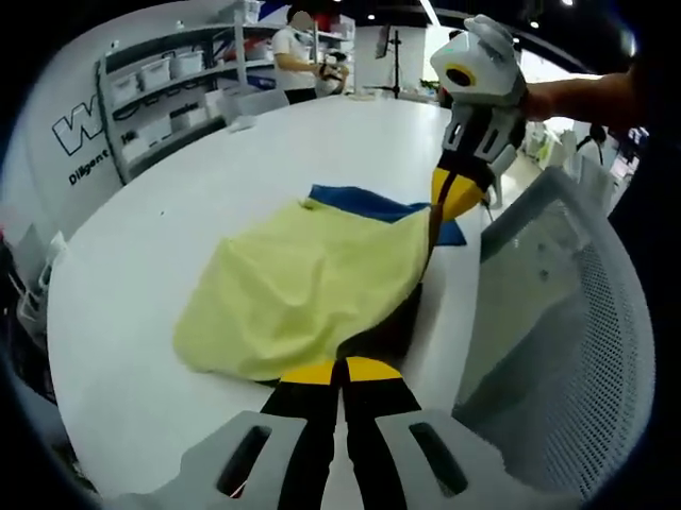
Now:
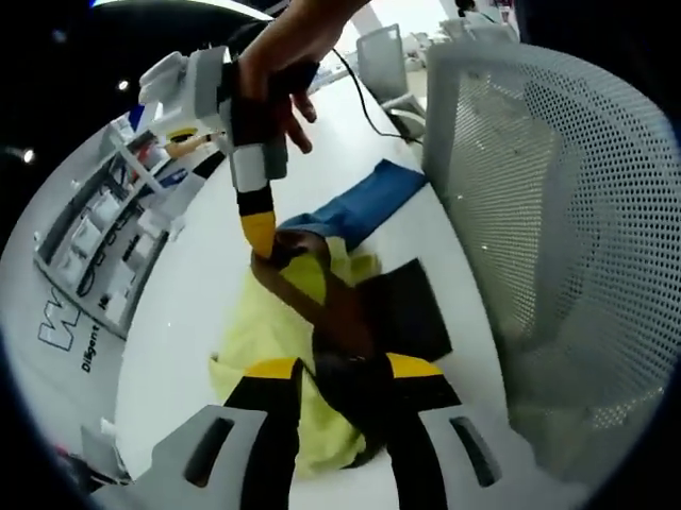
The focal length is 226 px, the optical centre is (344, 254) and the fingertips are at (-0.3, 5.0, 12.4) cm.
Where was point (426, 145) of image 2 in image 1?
[497, 221]
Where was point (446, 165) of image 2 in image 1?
[502, 242]
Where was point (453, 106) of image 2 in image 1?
[535, 211]
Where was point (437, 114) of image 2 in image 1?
[522, 207]
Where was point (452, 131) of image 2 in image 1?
[523, 225]
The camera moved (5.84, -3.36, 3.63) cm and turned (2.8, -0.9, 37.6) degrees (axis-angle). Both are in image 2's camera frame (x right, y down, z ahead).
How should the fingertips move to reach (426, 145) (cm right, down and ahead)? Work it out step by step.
Same point in image 1: (497, 221)
Lens distortion: too large to triangulate
Depth by eye ≈ 25.4 cm
Right of the camera ≈ 10.5 cm
Down from the camera ≈ -14.2 cm
From the fingertips = (right, down, depth) - fingertips = (10.5, -14.2, 25.4) - (-0.3, 5.0, 12.4) = (10.8, -19.2, 13.0) cm
Between the fingers? no
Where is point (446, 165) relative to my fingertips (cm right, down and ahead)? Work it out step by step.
Same point in image 1: (502, 242)
Lens distortion: too large to triangulate
Depth by eye ≈ 24.4 cm
Right of the camera ≈ 12.6 cm
Down from the camera ≈ -11.1 cm
From the fingertips = (right, down, depth) - fingertips = (12.6, -11.1, 24.4) - (-0.3, 5.0, 12.4) = (12.9, -16.1, 12.0) cm
Between the fingers? no
